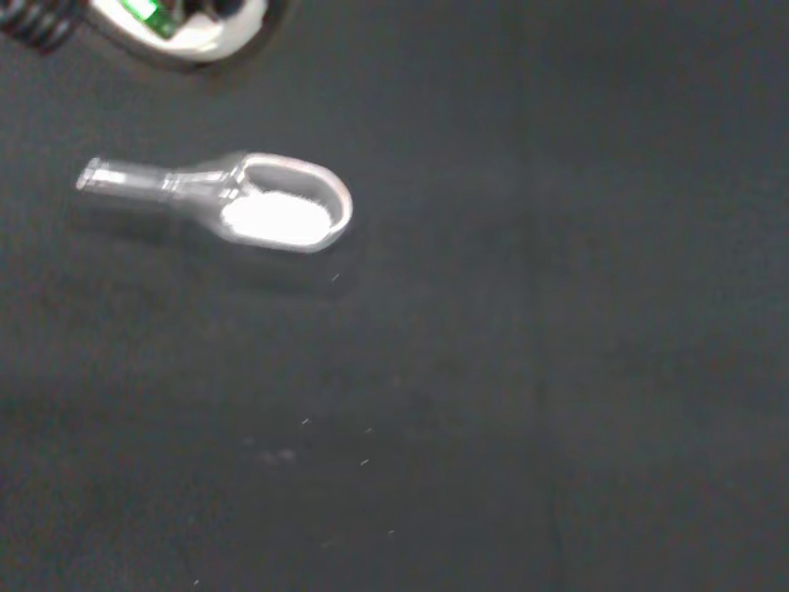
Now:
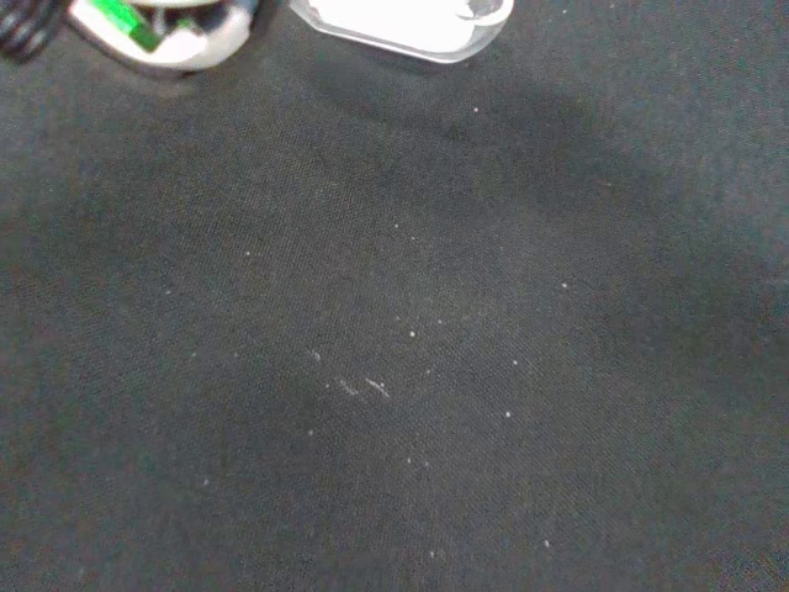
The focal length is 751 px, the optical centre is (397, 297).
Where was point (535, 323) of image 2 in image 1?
[377, 407]
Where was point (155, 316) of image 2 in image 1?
[148, 430]
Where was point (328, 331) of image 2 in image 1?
[252, 426]
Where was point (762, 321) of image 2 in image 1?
[513, 390]
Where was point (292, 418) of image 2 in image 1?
[235, 481]
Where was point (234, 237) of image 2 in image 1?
[191, 376]
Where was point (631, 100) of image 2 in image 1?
[431, 259]
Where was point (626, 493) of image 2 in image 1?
[433, 501]
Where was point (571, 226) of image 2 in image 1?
[396, 344]
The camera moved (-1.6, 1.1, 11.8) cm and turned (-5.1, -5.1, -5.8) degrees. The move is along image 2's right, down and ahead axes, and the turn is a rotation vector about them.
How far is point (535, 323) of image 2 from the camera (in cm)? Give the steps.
Match in image 1: (377, 407)
Lens distortion: small
Without the rotation = (377, 407) rotated by (5.1, 5.1, 5.8) degrees = (436, 340)
Disparity in x = 436 − 535 = -99 px
Pixels from centre = 436 − 397 = 39 px
Depth = (focal length × move right − pixels from centre × move ahead) / disparity = (751 × (-1.6) − 39 × 11.8) / (-99) = (-1201.6 − 460.2) / (-99) = -1661.8 / (-99) = 16.8 cm
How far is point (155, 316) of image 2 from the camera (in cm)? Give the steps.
Match in image 1: (148, 430)
Lens distortion: small
Without the rotation = (148, 430) rotated by (5.1, 5.1, 5.8) degrees = (214, 338)
Disparity in x = 214 − 155 = 59 px
Pixels from centre = 214 − 397 = -183 px
Depth = (focal length × move right − pixels from centre × move ahead) / disparity = (751 × (-1.6) − (-183) × 11.8) / 59 = (-1201.6 − (-2159.4)) / 59 = 957.8 / 59 = 16.2 cm
